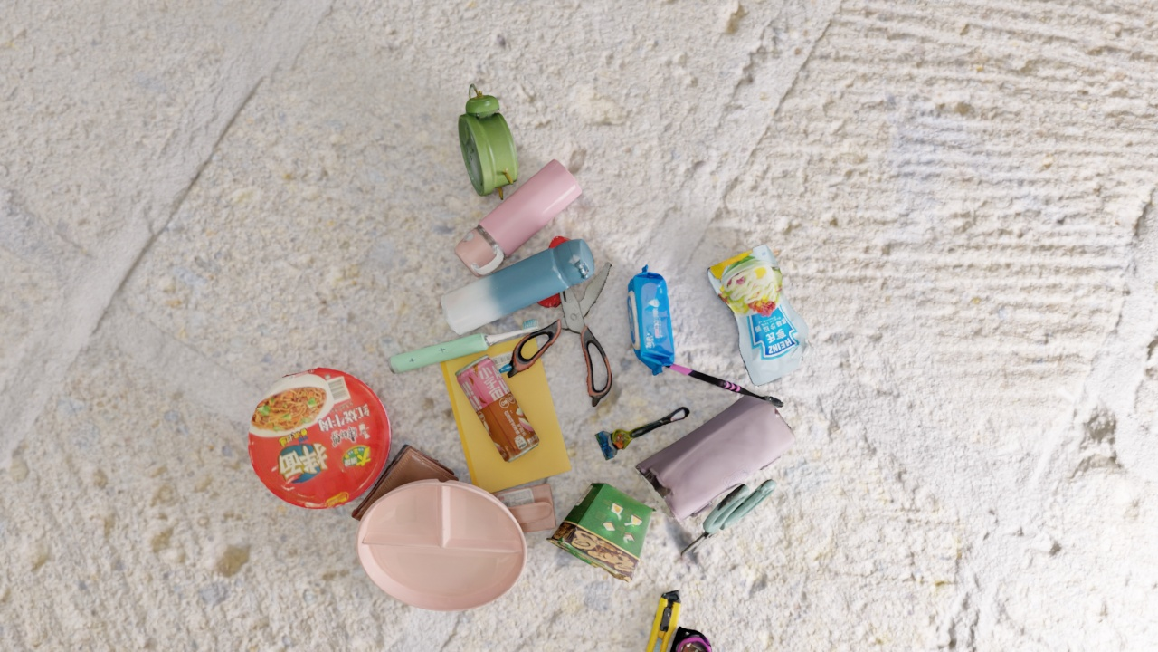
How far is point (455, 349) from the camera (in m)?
1.17
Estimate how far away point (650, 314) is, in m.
1.16
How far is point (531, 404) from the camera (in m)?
1.20
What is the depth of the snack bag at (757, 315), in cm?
122.0
